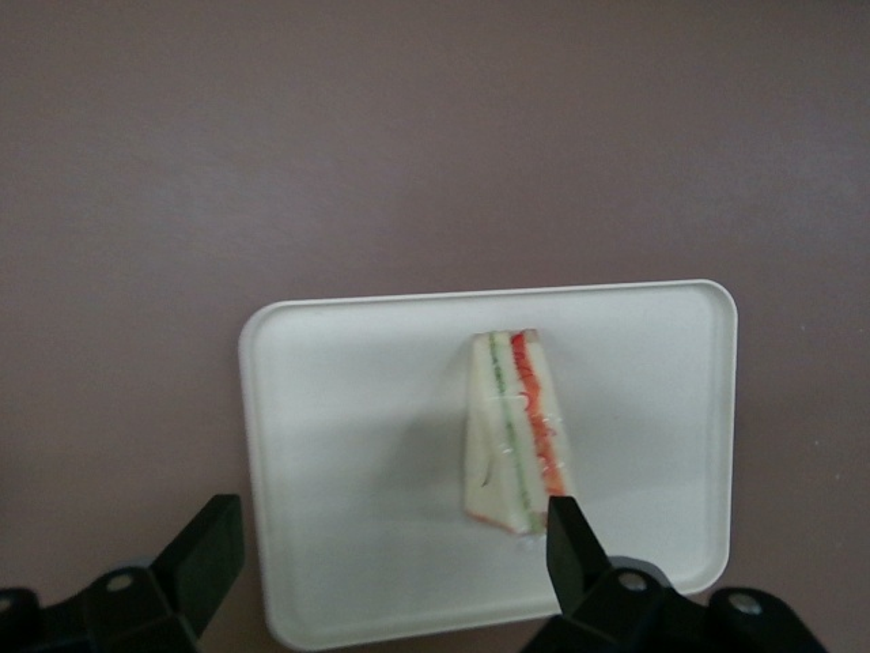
The real-world distance between the cream tray at (354,408) and the sandwich at (514,429) is approximately 4.6 inches.
From the viewpoint of this photo, the sandwich at (514,429) is 13.8 inches away.
The longest measurement of the sandwich at (514,429) is around 5.4 inches.
